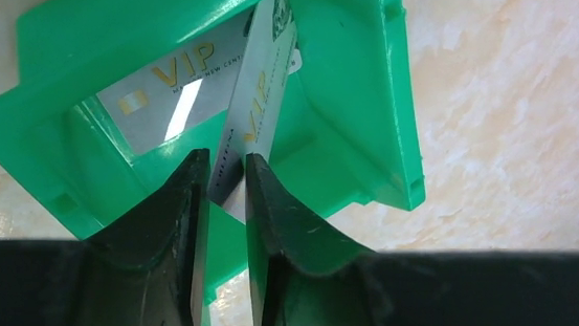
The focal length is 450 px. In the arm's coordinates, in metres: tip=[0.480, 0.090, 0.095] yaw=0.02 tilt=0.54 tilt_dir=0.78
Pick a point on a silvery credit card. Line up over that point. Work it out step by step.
Silvery credit card: at (258, 92)
Where the gripper would land: (176, 98)
Error right in the image ≈ 0.016 m
Error up in the image ≈ 0.020 m
Image right, in the arm's axes = (cos(yaw), sin(yaw)) = (cos(0.02), sin(0.02)) = (1.000, 0.020)
Image up, in the arm's axes = (-sin(yaw), cos(yaw)) = (-0.020, 1.000)
Move = error right × image right + error up × image up = 0.016 × (1.000, 0.020) + 0.020 × (-0.020, 1.000) = (0.016, 0.020) m
Target = tip + move = (0.480, 0.090) + (0.016, 0.020) = (0.496, 0.110) m
Distance to move = √(0.016² + 0.020²) = 0.026 m
Lined up before moving (within 0.02 m)? 0.026 ≥ 0.02, so no
